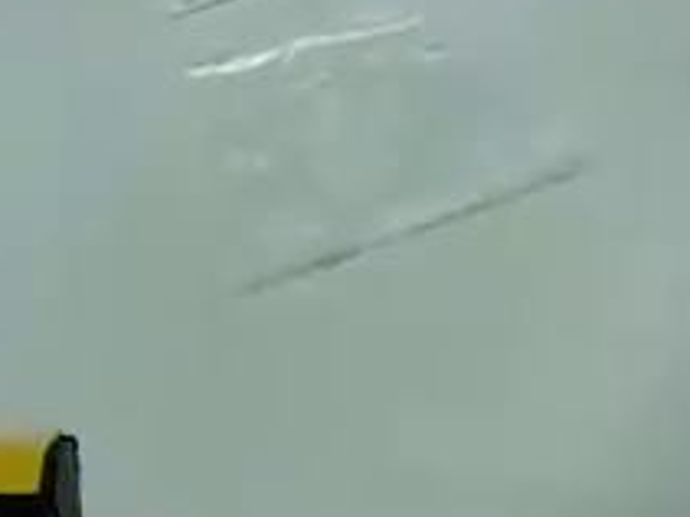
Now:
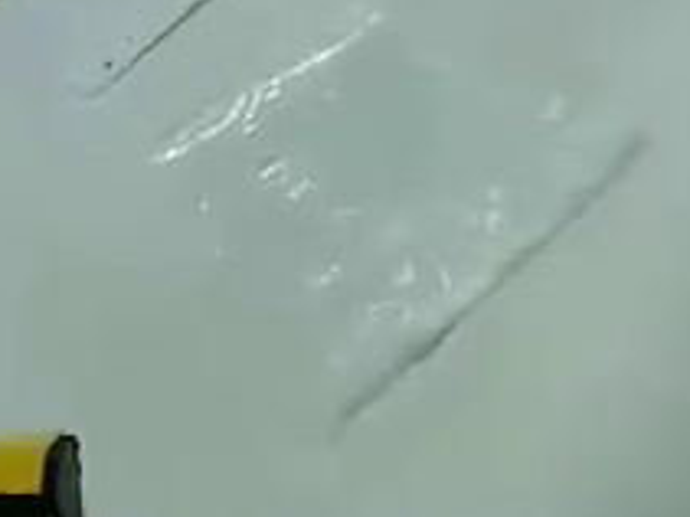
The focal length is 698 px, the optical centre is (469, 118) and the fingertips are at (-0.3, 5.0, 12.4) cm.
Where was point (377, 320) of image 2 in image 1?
[303, 235]
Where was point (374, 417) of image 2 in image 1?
[272, 302]
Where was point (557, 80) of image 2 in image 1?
[538, 106]
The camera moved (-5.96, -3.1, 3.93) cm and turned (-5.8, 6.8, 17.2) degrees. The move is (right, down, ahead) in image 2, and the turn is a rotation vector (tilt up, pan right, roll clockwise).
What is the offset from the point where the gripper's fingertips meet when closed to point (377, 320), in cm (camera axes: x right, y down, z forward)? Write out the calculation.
Match in image 1: (303, 235)
Lens distortion: small
With the camera's turn undone = (303, 235) rotated by (5.8, -6.8, -17.2) degrees = (250, 224)
Disparity in x = 250 - 377 = -127 px
Pixels from centre = 250 - 469 = -219 px
Depth = (focal length · move right - pixels from centre · move ahead) / disparity = (698 · (-5.96) - (-219) · 3.93) / (-127) = (-4160.08 - (-860.67)) / (-127) = -3299.41 / (-127) = 26.0 cm
Right of the camera ≈ -3.6 cm
Down from the camera ≈ 7.8 cm
From the fingertips = (right, down, depth) - fingertips = (-3.6, 7.8, 26.0) - (-0.3, 5.0, 12.4) = (-3.3, 2.8, 13.6) cm
Would the fingertips close on that exact spot? no
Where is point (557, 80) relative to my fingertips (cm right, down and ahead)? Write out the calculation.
Match in image 1: (538, 106)
Lens distortion: small
With the camera's turn undone = (538, 106) rotated by (5.8, -6.8, -17.2) degrees = (439, 29)
Disparity in x = 439 - 557 = -118 px
Pixels from centre = 439 - 469 = -30 px
Depth = (focal length · move right - pixels from centre · move ahead) / disparity = (698 · (-5.96) - (-30) · 3.93) / (-118) = (-4160.08 - (-117.9)) / (-118) = -4042.18 / (-118) = 34.3 cm
Right of the camera = (x - centre x) · depth / focal length = (557 - 469) · 34.3 / 698 = 4.3 cm
Down from the camera = (y - centre y) · depth / focal length = (80 - 118) · 34.3 / 698 = -1.9 cm
From the fingertips = (right, down, depth) - fingertips = (4.3, -1.9, 34.3) - (-0.3, 5.0, 12.4) = (4.6, -6.9, 21.9) cm
Would the fingertips close on that exact spot? no
